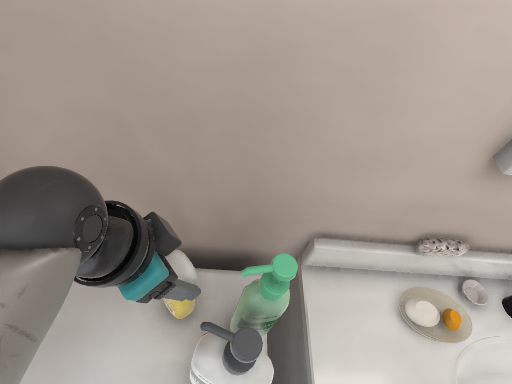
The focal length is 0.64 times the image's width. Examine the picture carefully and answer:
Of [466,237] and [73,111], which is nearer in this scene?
[73,111]

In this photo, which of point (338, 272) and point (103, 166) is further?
point (338, 272)

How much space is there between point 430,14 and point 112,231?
0.288m

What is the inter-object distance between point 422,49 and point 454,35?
0.081 ft

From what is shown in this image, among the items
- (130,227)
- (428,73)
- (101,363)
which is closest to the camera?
(130,227)

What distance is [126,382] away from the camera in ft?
1.455

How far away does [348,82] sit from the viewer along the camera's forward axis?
0.308 m

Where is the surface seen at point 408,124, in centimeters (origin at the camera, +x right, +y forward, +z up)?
(16.1, 35.0, 7.1)

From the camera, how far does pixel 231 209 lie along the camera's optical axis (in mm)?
477

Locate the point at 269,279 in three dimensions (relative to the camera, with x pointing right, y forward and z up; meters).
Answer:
(0.015, 0.358, -0.094)

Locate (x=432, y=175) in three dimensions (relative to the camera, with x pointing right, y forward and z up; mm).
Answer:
(222, 418, 21)

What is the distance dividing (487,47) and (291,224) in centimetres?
32.0

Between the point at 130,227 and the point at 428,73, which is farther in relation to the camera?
the point at 428,73

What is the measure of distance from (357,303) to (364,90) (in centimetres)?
38.0

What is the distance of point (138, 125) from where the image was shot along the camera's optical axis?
13.72 inches

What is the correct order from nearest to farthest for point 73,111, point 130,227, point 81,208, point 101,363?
1. point 81,208
2. point 130,227
3. point 73,111
4. point 101,363

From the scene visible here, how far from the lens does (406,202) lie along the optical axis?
466mm

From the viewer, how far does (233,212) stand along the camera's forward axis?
48.3 centimetres

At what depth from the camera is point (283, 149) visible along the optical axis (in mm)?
379

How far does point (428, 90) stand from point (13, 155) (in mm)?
452

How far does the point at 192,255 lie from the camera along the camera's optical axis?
59.5 centimetres

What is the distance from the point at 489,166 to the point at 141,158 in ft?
1.375

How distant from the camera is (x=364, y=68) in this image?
0.297 metres
